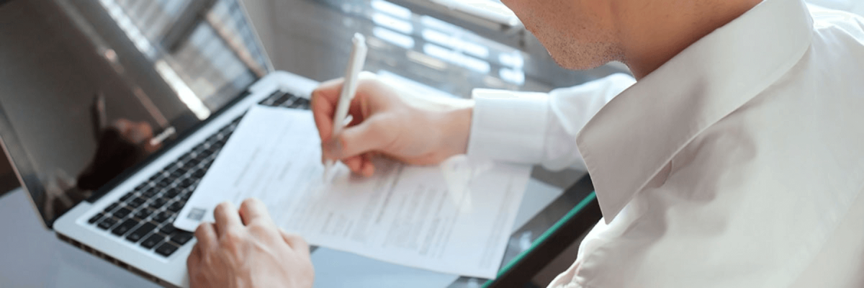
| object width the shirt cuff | 71 millimetres. |
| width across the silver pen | 11 millimetres. |
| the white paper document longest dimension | 268 millimetres. |
